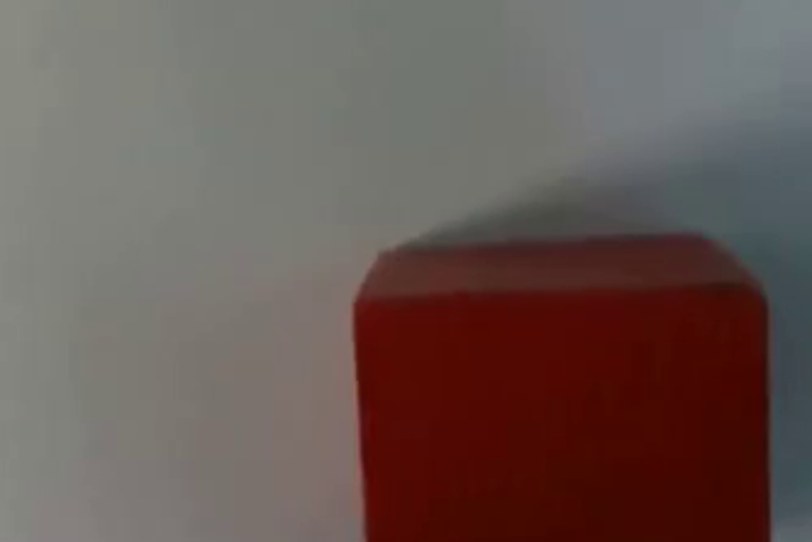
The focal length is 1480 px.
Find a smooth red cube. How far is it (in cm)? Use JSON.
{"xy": [564, 396], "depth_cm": 17.8}
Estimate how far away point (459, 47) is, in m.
0.222
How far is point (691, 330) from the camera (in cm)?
17.6
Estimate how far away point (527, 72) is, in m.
0.222
